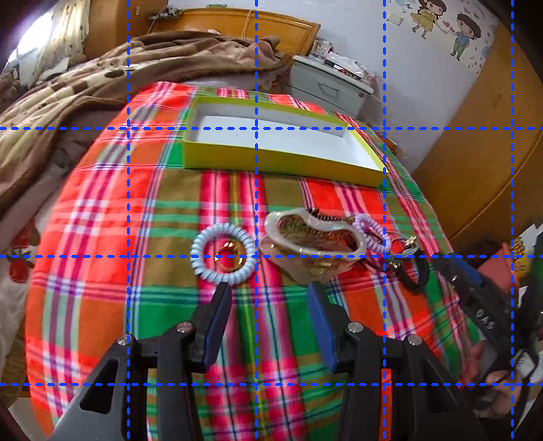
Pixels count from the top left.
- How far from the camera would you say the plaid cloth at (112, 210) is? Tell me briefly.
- 15.3 centimetres.
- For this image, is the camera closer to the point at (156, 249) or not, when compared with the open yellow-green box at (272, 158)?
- yes
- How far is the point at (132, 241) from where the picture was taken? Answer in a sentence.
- It's about 14.5 centimetres away.
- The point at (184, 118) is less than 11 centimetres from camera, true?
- no
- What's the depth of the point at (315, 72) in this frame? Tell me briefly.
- 73.7 centimetres.
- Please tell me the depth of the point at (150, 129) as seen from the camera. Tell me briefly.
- Roughly 23.5 centimetres.
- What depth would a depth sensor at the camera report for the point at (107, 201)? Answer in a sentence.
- The point at (107, 201) sits about 15.6 centimetres away.
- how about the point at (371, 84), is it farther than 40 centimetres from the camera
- yes
